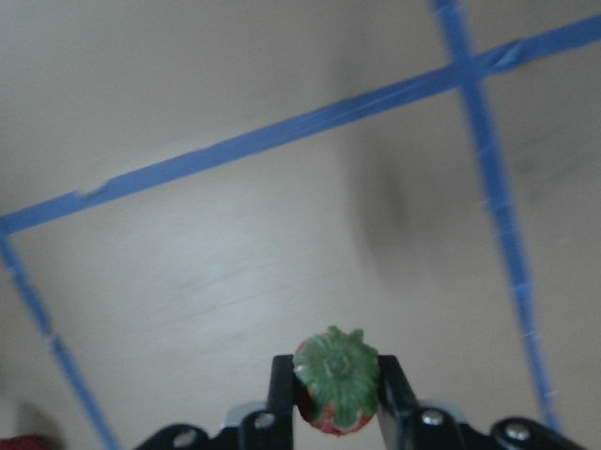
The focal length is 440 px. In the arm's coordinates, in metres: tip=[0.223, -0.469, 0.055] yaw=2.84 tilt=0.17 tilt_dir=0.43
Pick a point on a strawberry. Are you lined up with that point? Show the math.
Strawberry: at (336, 367)
Where the gripper would land: (335, 382)
Offset right in the picture ≈ 0.002 m
Offset up in the picture ≈ 0.018 m
Picture right, in the arm's axes = (cos(yaw), sin(yaw)) = (cos(2.84), sin(2.84)) = (-0.955, 0.297)
Picture up, in the arm's axes = (-sin(yaw), cos(yaw)) = (-0.297, -0.955)
Move = offset right × picture right + offset up × picture up = 0.002 × (-0.955, 0.297) + 0.018 × (-0.297, -0.955) = (-0.007, -0.017) m
Target = tip + move = (0.223, -0.469) + (-0.007, -0.017) = (0.216, -0.486) m
Distance to move = √((-0.007)² + (-0.017)²) = 0.018 m
Lined up (within 0.02 m)? 0.018 < 0.02, so yes
